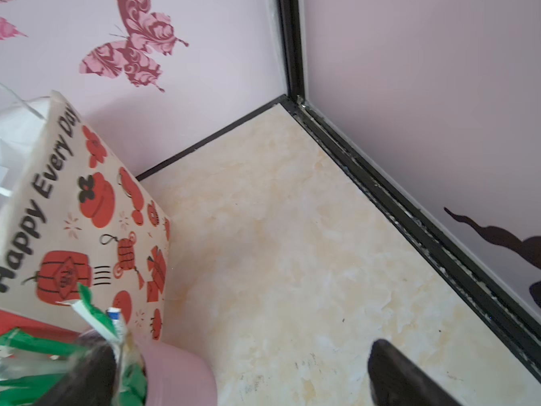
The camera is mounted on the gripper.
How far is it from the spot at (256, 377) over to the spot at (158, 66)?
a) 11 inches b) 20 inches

b) 20 inches

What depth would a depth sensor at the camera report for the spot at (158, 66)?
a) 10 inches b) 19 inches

b) 19 inches

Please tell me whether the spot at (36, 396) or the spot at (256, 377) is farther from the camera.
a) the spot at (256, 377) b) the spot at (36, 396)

a) the spot at (256, 377)

